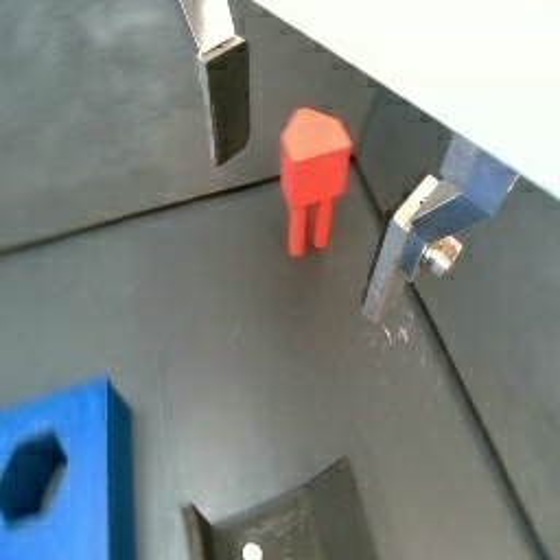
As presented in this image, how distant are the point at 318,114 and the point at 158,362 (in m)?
0.22

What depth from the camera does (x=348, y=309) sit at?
32.9 centimetres

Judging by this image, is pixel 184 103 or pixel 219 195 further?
pixel 219 195

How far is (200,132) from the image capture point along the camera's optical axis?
0.37 metres

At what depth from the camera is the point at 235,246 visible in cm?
36.4

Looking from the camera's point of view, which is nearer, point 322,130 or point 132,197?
point 322,130

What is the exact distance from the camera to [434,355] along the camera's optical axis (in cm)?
30.7

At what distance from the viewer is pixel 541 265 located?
262 mm

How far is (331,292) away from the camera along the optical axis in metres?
0.34

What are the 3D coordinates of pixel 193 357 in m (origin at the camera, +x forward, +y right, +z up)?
(0.309, -0.072, -0.051)

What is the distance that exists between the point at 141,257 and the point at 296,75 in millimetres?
226

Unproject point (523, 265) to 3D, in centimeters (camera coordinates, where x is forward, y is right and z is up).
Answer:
(27.0, 20.0, 1.0)

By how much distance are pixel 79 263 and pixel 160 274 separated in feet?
0.29

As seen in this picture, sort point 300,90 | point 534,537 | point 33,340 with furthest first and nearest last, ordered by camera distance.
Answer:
point 300,90 > point 33,340 > point 534,537

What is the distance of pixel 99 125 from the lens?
0.35m

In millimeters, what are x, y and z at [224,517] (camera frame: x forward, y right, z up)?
(252, -36, -131)

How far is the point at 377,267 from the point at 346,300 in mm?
208

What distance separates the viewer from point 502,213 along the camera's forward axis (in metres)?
0.29

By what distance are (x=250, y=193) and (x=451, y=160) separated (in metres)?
0.32

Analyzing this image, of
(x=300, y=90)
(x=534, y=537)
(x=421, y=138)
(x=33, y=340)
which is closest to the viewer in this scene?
(x=534, y=537)

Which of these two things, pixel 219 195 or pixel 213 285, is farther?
pixel 219 195

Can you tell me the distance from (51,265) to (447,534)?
403 millimetres

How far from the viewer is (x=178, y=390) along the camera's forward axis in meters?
0.29
